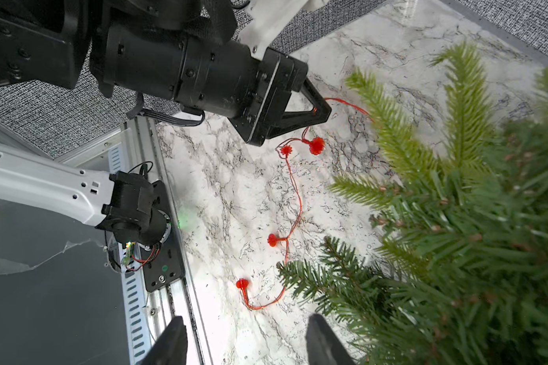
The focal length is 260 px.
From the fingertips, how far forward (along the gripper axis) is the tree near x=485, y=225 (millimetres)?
Approximately 40 mm.
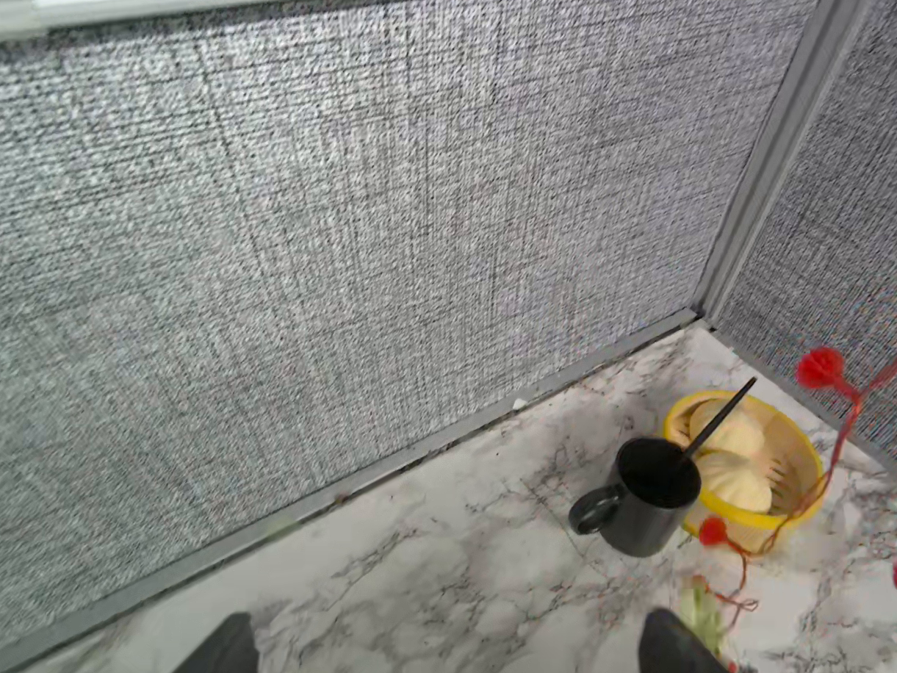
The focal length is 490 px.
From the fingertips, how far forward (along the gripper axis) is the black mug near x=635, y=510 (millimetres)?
Approximately 292 mm.
